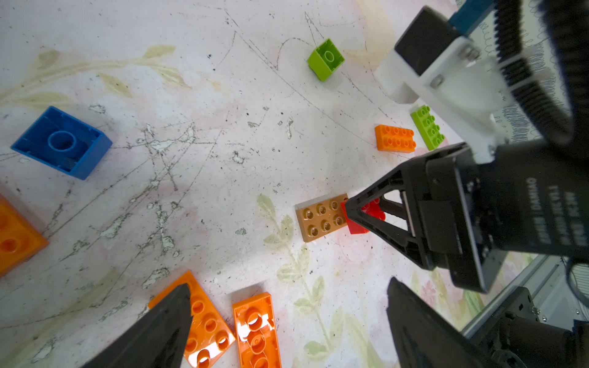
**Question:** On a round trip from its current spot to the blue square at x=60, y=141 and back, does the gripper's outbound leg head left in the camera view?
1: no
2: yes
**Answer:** 2

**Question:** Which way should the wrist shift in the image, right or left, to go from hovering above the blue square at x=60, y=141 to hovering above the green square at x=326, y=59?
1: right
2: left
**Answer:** 1

